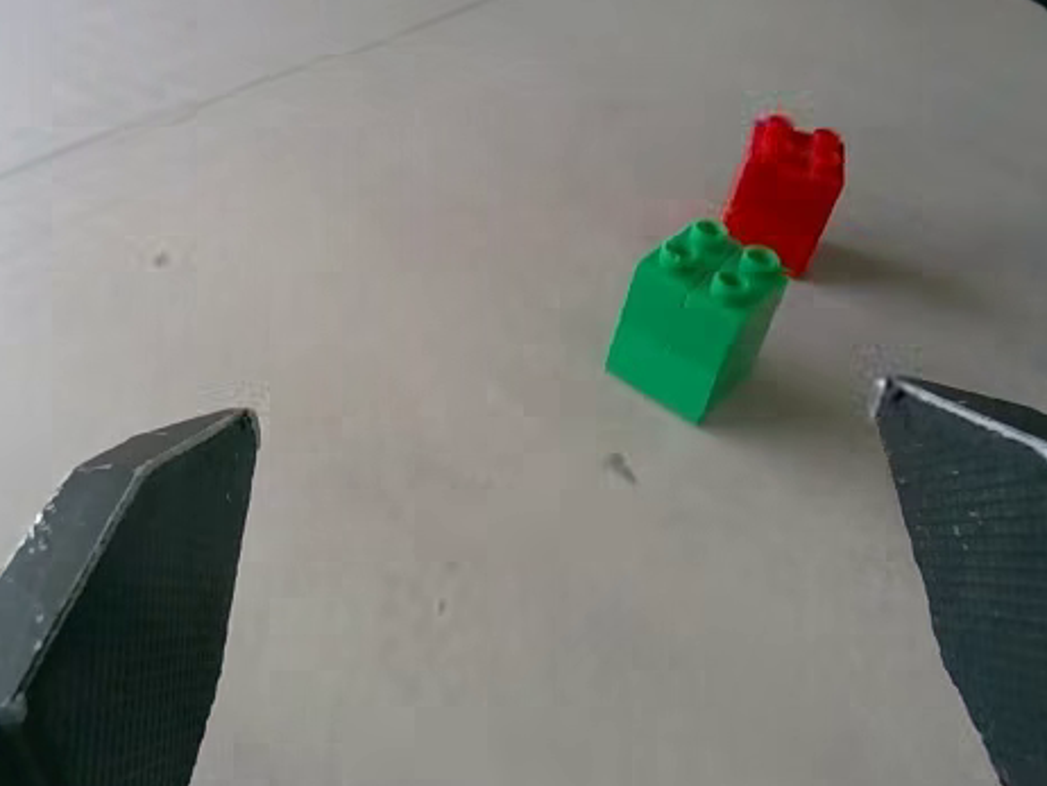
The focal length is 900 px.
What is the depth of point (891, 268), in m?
0.301
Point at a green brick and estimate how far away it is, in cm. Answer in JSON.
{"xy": [701, 300], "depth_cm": 22.0}
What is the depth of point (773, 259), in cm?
22.8
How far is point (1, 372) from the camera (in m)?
0.215
